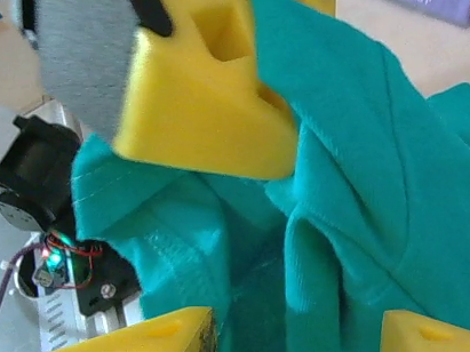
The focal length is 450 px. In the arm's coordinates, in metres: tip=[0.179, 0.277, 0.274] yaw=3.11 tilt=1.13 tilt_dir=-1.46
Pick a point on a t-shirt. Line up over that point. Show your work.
T-shirt: pixel (324, 273)
Spot straight below the gripper: (309, 340)
Gap right in the picture ≈ 0.006 m
Gap up in the picture ≈ 0.011 m
Picture right, in the arm's axes = (cos(yaw), sin(yaw)) = (cos(3.11), sin(3.11)) = (-1.000, 0.032)
Picture up, in the arm's axes = (-sin(yaw), cos(yaw)) = (-0.032, -1.000)
Move = gap right × picture right + gap up × picture up = 0.006 × (-1.000, 0.032) + 0.011 × (-0.032, -1.000) = (-0.006, -0.011) m
New position = tip + move = (0.179, 0.277) + (-0.006, -0.011) = (0.173, 0.266) m
Distance to move = √((-0.006)² + (-0.011)²) = 0.013 m
Lined up before the move (within 0.02 m)? 0.013 < 0.02, so yes
